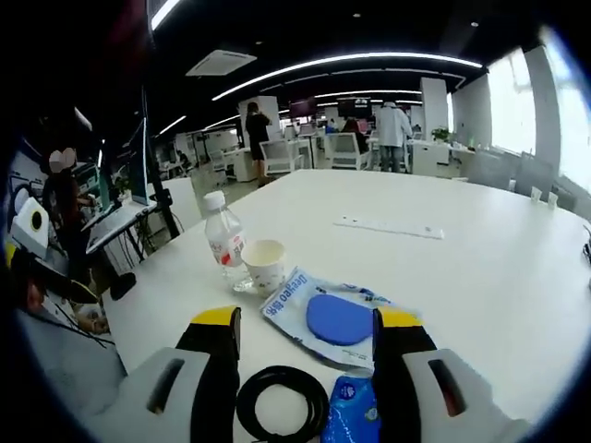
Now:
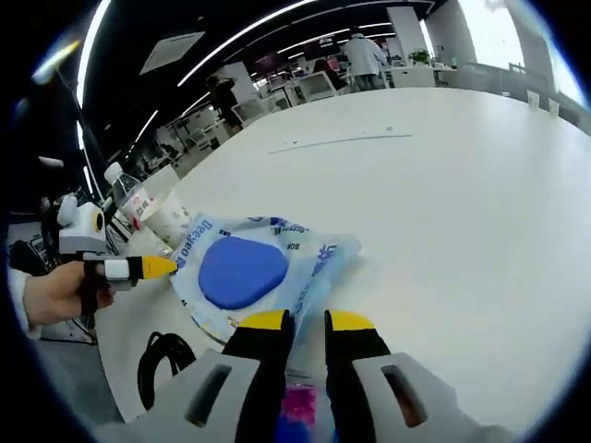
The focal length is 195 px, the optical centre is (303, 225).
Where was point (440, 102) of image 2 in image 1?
[459, 204]
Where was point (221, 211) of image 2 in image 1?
[301, 267]
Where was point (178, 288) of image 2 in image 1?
[284, 327]
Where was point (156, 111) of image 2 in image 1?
[184, 116]
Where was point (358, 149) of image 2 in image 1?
[406, 243]
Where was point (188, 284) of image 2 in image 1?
[294, 325]
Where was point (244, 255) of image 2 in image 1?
[349, 310]
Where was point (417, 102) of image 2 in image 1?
[442, 201]
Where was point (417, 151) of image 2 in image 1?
[444, 254]
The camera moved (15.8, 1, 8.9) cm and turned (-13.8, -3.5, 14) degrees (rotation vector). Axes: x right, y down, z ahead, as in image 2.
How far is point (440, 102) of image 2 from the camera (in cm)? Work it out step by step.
In image 1: (459, 204)
Lens distortion: too large to triangulate
Depth by eye ≈ 35.7 cm
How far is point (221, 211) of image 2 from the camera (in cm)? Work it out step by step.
In image 1: (301, 267)
Lens distortion: too large to triangulate
Depth by eye ≈ 29.0 cm
